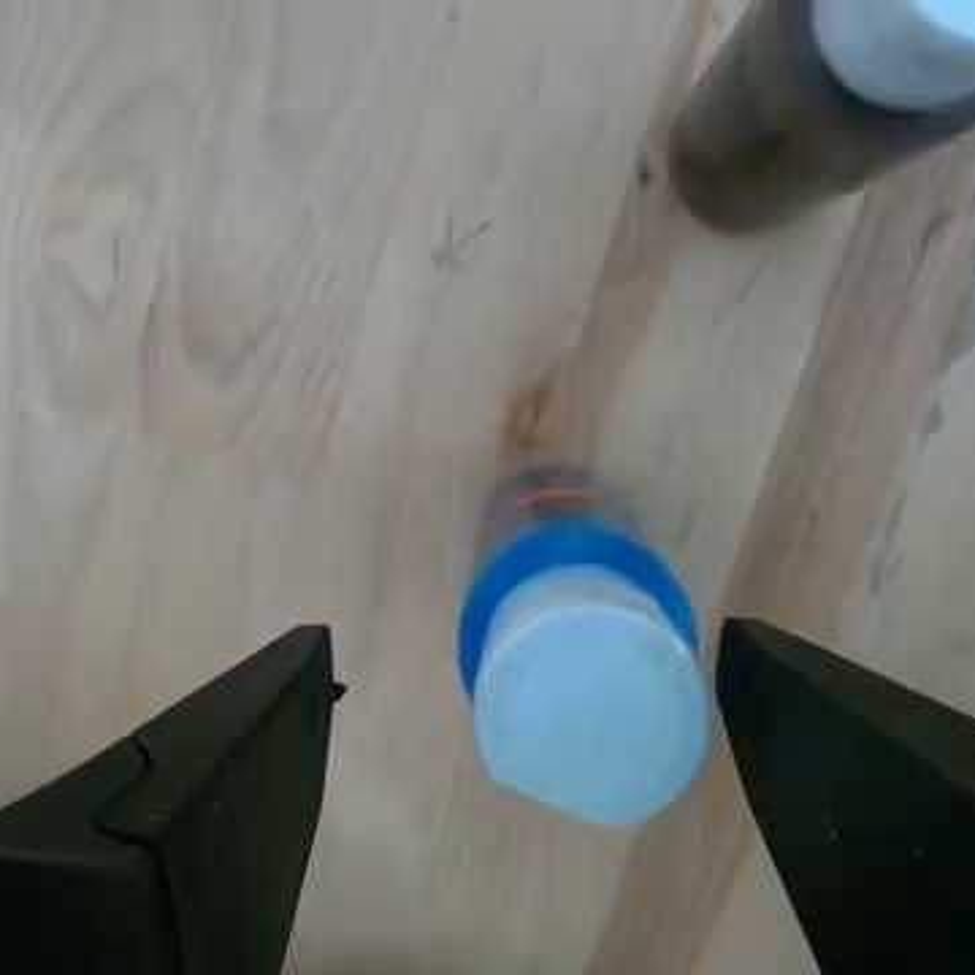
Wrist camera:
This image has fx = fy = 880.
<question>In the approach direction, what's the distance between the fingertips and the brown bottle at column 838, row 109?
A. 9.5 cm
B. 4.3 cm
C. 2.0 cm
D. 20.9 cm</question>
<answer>C</answer>
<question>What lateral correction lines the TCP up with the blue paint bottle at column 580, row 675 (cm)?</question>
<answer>right by 0.5 cm</answer>
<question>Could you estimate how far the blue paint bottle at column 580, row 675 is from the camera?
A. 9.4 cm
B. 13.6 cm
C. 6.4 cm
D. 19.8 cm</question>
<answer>A</answer>
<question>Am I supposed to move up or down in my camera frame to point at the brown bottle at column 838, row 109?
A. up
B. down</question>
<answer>A</answer>
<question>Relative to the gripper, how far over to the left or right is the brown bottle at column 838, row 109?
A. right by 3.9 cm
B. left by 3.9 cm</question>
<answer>A</answer>
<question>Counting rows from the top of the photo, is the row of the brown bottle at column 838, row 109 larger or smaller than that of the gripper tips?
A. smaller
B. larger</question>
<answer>A</answer>
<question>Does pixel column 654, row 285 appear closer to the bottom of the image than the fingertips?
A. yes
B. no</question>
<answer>B</answer>
